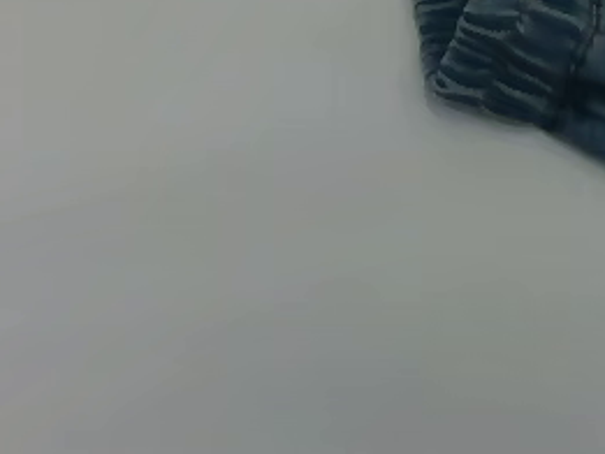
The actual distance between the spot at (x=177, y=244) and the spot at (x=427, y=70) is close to 0.104 m.
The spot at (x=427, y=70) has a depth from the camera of 0.487 m.
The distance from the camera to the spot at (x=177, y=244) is 0.466 m.
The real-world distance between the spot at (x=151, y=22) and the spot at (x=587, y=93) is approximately 0.157 m.
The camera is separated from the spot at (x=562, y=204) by 0.465 m.
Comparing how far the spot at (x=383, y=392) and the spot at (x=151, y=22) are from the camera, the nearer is the spot at (x=383, y=392).
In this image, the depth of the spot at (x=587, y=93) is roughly 0.471 m.
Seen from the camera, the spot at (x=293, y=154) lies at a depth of 0.483 m.
